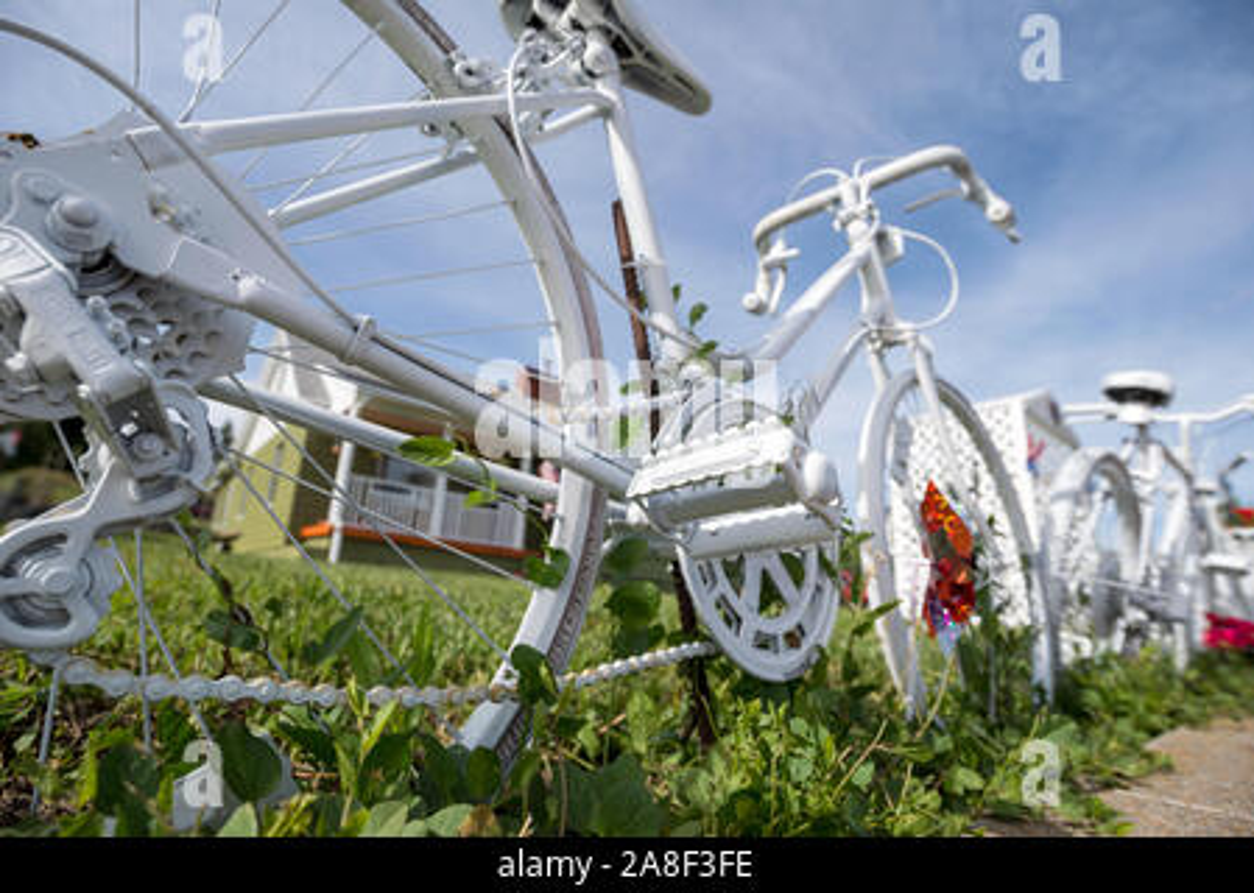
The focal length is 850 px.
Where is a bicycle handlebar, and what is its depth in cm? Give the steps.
Position in the image: (892, 177)
Edges: (755, 227), (987, 182)
Apparent span = sqrt((987 - 755)^2 + (227 - 182)^2) = 236 px
True span ≈ 34.0 cm
Depth = focal length * true span / apparent span = 850 * 34.0 / 236 = 122.5 cm
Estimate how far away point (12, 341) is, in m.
0.44
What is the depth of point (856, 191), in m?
1.18
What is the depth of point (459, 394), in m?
0.58
